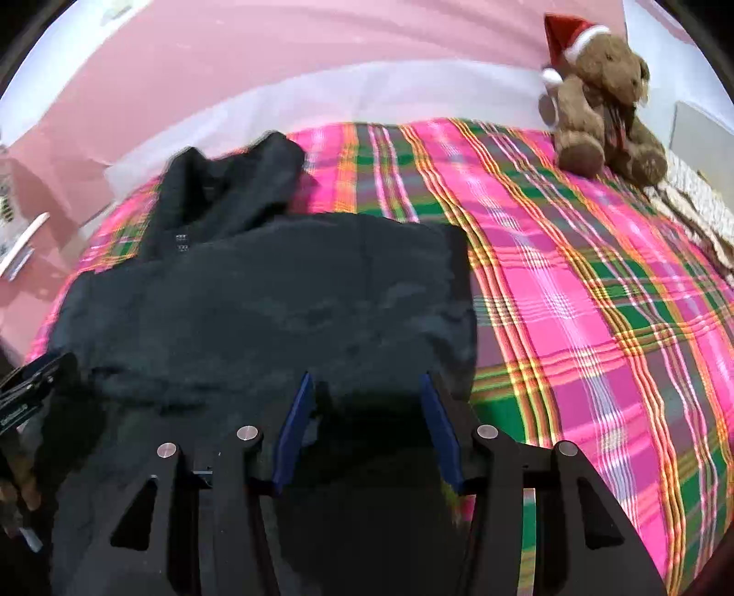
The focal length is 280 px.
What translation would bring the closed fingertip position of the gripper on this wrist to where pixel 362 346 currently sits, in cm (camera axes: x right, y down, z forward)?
(-0.2, -1.6, 2.5)

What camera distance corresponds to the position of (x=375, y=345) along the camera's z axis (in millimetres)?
154

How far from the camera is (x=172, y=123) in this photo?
20.90 inches

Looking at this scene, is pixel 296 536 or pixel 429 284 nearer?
pixel 296 536

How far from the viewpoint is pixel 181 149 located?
1.961 feet

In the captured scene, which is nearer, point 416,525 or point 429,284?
point 416,525

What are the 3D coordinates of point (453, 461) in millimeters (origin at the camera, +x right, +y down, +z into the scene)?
(25, 43, 68)

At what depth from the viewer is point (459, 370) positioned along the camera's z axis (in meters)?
0.150

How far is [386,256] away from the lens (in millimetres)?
189

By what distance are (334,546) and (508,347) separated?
180mm

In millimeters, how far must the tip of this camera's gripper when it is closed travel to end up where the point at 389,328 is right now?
42

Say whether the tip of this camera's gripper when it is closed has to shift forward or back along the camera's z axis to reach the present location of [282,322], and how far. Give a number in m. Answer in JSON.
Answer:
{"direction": "forward", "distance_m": 0.035}

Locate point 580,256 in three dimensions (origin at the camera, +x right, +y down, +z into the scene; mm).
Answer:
(254, -62, 258)

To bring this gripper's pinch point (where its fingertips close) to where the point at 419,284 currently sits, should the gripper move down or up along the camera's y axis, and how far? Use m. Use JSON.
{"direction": "up", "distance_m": 0.052}

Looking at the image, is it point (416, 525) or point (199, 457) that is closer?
point (199, 457)

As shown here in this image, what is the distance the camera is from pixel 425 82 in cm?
50.1

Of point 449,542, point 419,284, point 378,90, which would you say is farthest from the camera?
point 378,90

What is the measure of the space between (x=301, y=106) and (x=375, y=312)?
2.142 feet

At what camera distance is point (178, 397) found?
150mm

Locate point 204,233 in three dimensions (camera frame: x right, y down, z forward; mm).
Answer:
(-184, -87, 281)

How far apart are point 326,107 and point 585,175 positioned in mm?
608

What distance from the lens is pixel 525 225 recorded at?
30.2 cm

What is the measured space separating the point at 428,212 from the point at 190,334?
0.295m

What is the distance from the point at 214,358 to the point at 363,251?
12.0cm

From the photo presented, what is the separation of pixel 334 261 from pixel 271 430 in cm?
12.7

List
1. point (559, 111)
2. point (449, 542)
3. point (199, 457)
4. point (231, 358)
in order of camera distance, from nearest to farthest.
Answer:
point (199, 457) < point (449, 542) < point (231, 358) < point (559, 111)

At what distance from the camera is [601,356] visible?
17.5cm
